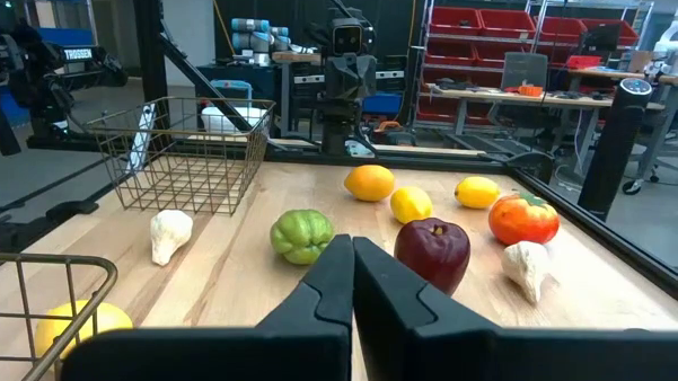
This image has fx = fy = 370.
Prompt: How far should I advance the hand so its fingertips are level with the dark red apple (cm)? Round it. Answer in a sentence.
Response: The dark red apple lies ahead of the gripper tips, along the gripper axis, by 20 centimetres.

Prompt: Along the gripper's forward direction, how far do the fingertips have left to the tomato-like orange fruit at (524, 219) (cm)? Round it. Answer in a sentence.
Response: Only counting the approach direction, the tomato-like orange fruit at (524, 219) is forward of the fingertip plane by 31 centimetres.

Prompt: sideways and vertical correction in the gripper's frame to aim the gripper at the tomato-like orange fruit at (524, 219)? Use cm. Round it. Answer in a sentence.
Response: The alignment correction needed for the tomato-like orange fruit at (524, 219) in the gripper frame is 24 centimetres right and 14 centimetres down.

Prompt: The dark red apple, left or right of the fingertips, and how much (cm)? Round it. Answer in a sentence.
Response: Laterally, the dark red apple lies away from the gripper tips by 9 centimetres right.

